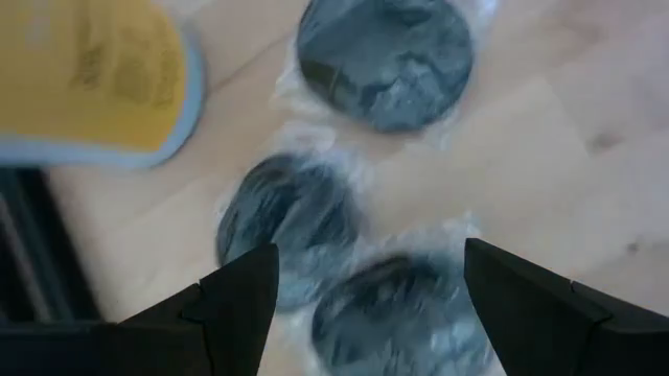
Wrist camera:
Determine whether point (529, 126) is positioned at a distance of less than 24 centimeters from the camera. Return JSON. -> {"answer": true}
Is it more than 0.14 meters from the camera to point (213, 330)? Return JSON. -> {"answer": false}
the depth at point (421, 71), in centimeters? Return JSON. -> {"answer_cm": 16.9}
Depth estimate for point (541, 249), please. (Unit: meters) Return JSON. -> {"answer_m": 0.165}
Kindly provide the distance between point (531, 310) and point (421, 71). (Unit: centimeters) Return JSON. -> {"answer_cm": 12.9}
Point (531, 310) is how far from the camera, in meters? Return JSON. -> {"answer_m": 0.073}
